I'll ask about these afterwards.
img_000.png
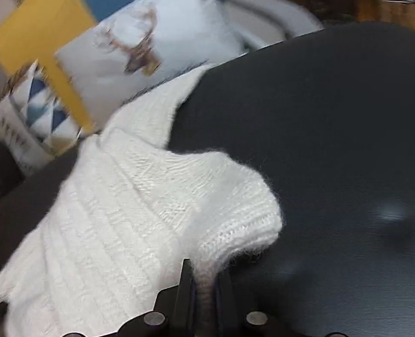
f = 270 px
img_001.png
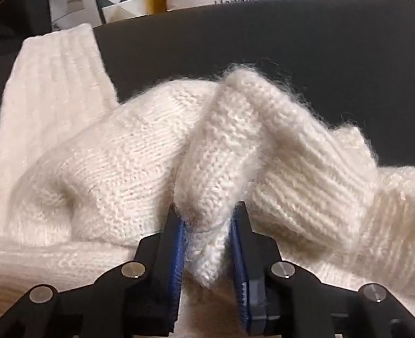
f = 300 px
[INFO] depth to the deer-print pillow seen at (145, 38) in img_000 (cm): 67.2
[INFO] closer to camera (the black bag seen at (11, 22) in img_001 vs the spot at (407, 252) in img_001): spot at (407, 252) in img_001
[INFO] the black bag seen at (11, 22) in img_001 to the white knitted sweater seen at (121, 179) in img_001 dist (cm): 71.4
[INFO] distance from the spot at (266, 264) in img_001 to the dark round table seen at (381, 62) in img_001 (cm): 30.6
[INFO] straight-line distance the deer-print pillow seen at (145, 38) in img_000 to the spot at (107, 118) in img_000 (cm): 26.5
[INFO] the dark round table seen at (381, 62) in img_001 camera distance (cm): 28.9
